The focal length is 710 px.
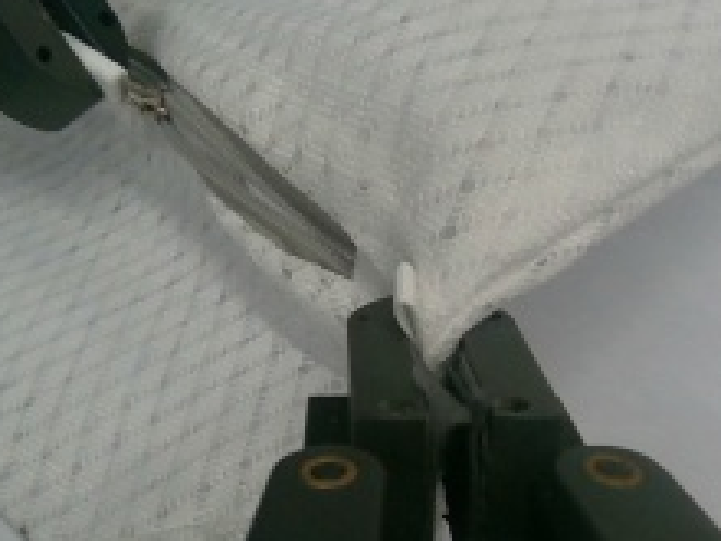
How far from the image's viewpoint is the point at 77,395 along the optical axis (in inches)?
5.86

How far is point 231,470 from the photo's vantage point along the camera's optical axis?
0.125 metres

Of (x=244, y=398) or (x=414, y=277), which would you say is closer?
(x=414, y=277)

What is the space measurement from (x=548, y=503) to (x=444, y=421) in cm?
2.0

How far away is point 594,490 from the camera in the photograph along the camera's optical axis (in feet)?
0.213

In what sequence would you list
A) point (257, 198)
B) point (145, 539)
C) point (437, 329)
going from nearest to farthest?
1. point (437, 329)
2. point (145, 539)
3. point (257, 198)

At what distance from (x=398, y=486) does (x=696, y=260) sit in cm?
10.2

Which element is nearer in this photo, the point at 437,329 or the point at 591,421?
the point at 437,329

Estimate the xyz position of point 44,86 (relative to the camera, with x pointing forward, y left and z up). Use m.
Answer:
(0.135, 0.059, 0.034)

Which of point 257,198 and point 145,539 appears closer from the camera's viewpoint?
point 145,539

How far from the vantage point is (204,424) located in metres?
0.133

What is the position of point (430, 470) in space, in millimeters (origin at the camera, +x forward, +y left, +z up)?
(78, -8, -22)

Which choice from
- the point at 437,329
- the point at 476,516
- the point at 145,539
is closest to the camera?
the point at 476,516

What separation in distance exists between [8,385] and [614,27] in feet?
0.502

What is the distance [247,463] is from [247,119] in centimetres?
7.9

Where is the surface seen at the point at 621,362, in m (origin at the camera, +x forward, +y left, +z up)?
(0.141, -0.052, -0.018)

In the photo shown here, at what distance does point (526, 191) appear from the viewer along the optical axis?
116mm

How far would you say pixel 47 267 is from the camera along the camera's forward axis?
0.166 m

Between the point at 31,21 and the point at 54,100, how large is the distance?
1.4 cm

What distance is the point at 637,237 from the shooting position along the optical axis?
153 mm

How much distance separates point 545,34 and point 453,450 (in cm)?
10.9

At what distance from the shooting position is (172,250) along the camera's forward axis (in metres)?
0.163

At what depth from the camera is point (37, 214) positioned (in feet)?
0.568
